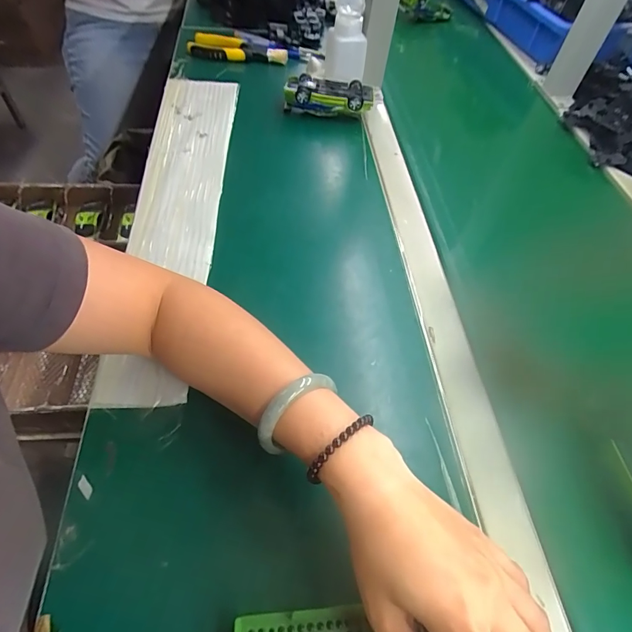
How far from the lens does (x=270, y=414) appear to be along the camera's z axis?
26.0 centimetres

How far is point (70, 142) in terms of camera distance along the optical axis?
1.777 metres

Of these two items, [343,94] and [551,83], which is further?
[551,83]

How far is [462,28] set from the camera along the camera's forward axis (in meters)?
0.940

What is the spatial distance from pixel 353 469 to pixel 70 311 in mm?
198

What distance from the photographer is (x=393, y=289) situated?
16.53 inches

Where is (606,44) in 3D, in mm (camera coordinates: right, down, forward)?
(524, -489, 732)

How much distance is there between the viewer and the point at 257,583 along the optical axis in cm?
27.1

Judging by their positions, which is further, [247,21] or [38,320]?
[247,21]

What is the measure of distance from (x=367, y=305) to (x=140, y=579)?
0.935 ft

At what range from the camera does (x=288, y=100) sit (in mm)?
591

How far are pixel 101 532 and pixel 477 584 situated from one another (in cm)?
24.6

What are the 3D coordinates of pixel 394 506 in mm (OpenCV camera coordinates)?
(43, 106, 225)

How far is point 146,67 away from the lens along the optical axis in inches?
43.08

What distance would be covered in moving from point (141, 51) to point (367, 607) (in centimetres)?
134.4

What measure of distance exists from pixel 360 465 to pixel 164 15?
4.416 feet

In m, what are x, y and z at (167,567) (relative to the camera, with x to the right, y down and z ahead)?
(-0.100, 0.169, 0.274)

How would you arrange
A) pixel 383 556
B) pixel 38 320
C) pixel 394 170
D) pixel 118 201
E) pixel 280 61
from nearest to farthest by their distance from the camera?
pixel 383 556, pixel 38 320, pixel 394 170, pixel 280 61, pixel 118 201

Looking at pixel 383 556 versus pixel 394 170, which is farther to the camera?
pixel 394 170

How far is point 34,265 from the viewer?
9.17 inches

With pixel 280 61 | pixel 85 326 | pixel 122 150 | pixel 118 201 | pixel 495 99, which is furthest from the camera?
pixel 122 150

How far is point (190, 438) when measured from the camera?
0.328 meters

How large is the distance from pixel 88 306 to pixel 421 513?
0.805 feet
